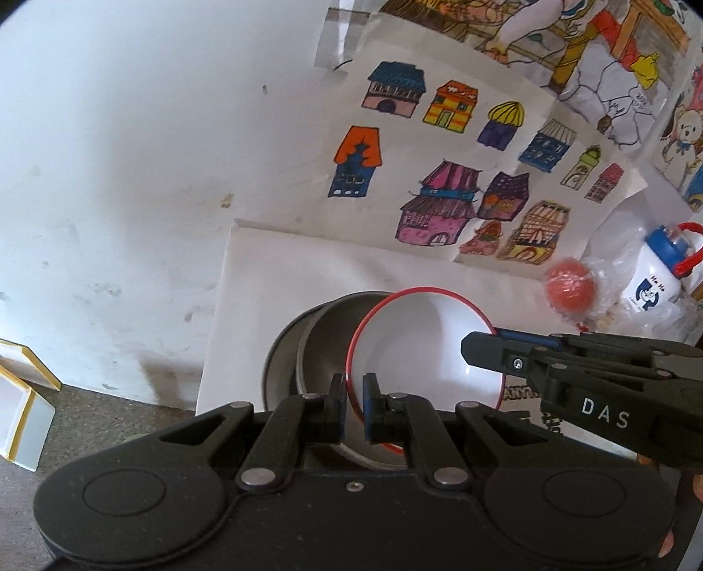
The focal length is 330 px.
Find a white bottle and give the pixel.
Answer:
(655, 286)

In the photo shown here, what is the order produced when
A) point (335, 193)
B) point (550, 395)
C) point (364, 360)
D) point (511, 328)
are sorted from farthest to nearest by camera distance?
point (511, 328) → point (335, 193) → point (364, 360) → point (550, 395)

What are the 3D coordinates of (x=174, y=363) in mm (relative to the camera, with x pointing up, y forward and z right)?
(-114, 549, -342)

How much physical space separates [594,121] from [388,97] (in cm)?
22.1

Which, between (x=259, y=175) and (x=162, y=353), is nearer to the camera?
(x=259, y=175)

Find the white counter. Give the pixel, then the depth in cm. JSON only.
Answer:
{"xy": [281, 272], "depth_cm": 29.8}

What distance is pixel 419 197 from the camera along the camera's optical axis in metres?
0.31

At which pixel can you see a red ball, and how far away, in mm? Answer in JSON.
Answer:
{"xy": [570, 288], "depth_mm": 344}

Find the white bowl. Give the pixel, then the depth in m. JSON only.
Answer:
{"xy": [418, 347], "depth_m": 0.176}

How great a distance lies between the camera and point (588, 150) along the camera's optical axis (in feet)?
0.85

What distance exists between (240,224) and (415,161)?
18.8cm

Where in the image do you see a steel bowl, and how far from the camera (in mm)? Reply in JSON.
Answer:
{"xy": [325, 343], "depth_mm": 199}

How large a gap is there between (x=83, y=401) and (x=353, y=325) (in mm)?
924

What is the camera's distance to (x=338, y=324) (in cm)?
20.9

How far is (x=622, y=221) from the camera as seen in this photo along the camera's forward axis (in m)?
0.34

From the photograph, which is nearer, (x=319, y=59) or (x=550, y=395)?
(x=550, y=395)

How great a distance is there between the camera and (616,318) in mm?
341

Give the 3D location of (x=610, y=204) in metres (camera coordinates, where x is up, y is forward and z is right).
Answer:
(0.129, 0.319, 0.335)

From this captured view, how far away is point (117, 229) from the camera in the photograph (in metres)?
0.30

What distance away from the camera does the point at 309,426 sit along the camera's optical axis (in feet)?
0.32

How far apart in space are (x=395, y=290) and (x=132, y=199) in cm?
29.9

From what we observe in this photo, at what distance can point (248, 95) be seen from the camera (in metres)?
0.22
